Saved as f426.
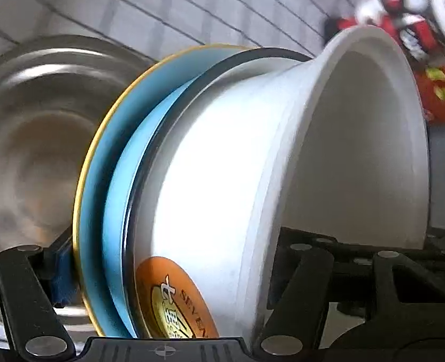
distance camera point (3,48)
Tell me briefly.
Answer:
8.6 in, roughly.
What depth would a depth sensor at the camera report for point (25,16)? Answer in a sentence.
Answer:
It's 9.0 in away.
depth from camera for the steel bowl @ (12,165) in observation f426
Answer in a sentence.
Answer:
It's 8.6 in away.
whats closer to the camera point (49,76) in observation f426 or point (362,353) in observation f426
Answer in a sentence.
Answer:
Point (362,353) in observation f426 is closer.
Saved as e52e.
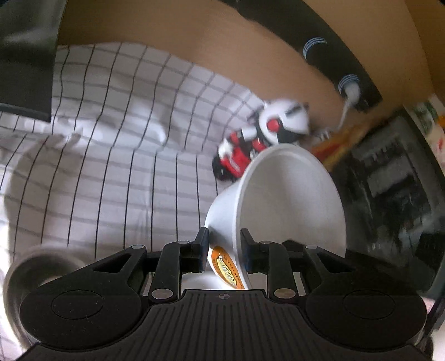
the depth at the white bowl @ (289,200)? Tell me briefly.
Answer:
Maybe 8.0 in.
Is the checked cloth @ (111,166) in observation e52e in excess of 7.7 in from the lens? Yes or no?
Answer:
Yes
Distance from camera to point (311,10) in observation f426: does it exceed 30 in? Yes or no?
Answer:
No
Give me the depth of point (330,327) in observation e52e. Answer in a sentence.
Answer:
Point (330,327) in observation e52e sits about 1.6 in away.
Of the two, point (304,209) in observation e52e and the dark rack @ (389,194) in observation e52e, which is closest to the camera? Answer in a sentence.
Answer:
It looks like point (304,209) in observation e52e is nearer.
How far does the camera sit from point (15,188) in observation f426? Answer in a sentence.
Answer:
The camera is 8.7 in from point (15,188) in observation f426.
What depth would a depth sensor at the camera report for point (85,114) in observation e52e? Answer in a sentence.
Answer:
The camera is 12.1 in from point (85,114) in observation e52e.
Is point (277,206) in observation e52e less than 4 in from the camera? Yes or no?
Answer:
No
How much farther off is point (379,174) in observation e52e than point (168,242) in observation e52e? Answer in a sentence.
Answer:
It's 3.5 in deeper.
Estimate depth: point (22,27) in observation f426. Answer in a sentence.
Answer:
The depth is 9.0 in.
